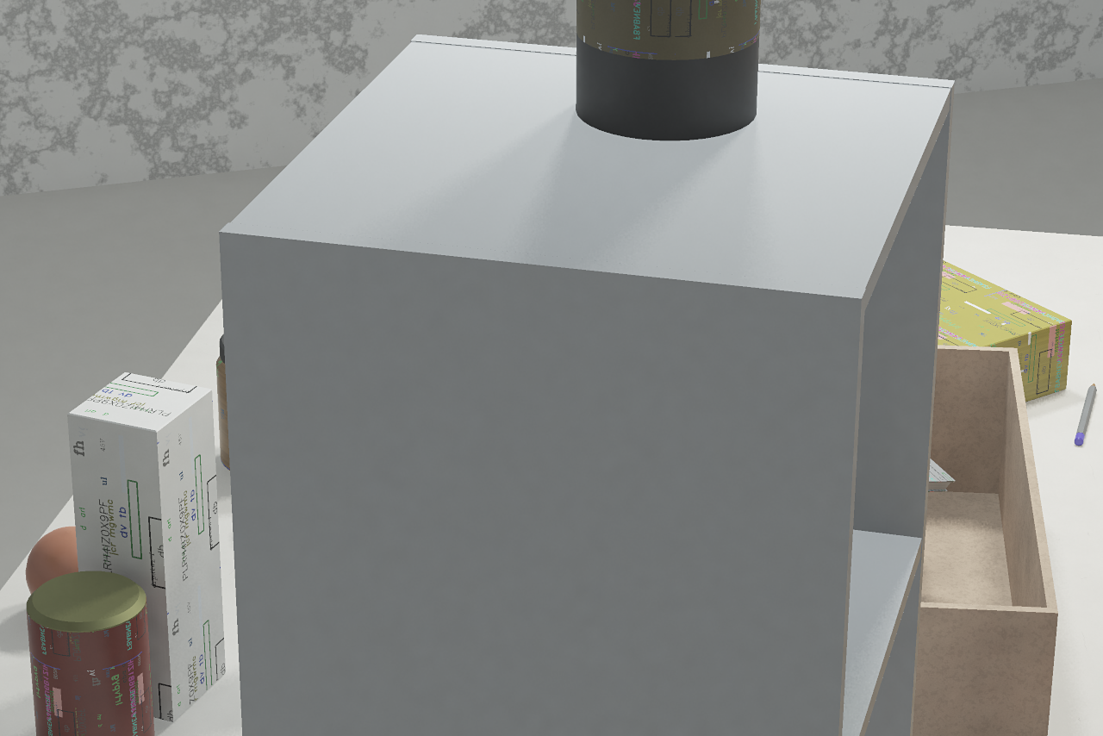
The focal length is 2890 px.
**Along the viewing direction, how far away is the box at column 155, row 521? Answer in feet.**
~5.9 ft

**Of the pencil at column 1085, row 415 and point column 1038, row 562, which lies nearer to the camera?**
point column 1038, row 562

**what depth is point column 476, row 554 at
Answer in feet.**
~4.2 ft

